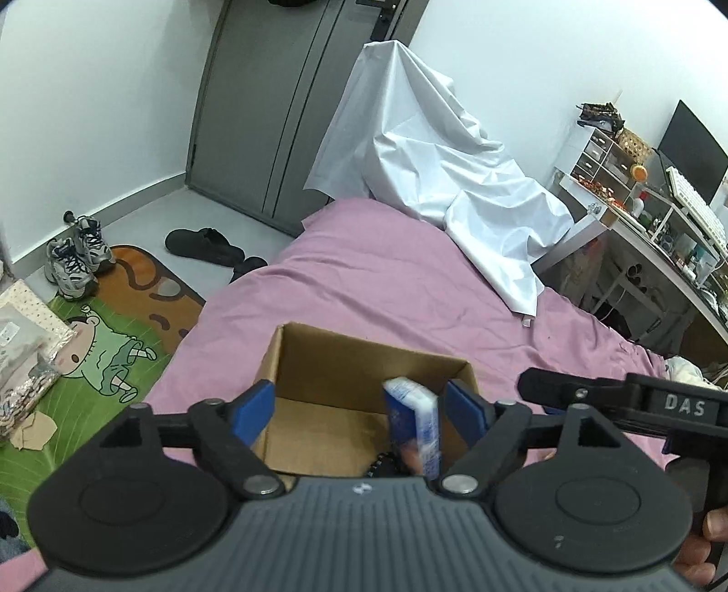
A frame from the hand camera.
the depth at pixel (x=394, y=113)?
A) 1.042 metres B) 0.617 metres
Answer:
B)
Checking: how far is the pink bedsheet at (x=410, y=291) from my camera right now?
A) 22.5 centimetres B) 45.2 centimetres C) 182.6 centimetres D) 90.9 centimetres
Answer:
B)
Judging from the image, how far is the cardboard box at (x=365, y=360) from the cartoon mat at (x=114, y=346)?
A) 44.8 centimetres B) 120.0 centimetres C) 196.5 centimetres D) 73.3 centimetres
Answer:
D)
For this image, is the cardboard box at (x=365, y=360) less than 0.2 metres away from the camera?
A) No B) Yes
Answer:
A)
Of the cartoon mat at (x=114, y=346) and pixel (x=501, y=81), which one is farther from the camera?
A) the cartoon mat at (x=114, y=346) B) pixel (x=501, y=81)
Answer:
B)
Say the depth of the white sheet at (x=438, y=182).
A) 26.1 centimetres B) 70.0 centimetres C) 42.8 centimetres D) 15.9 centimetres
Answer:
B)
